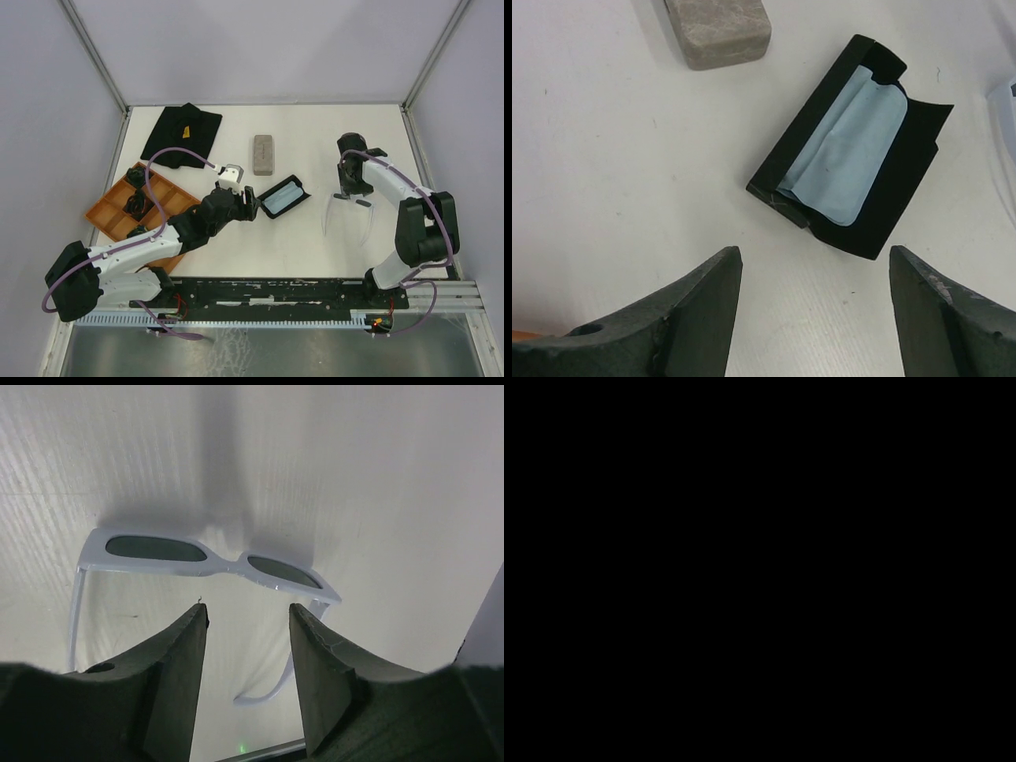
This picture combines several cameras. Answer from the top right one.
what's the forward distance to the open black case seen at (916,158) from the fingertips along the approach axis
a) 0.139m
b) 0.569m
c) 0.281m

a

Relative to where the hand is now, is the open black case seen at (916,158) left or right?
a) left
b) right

b

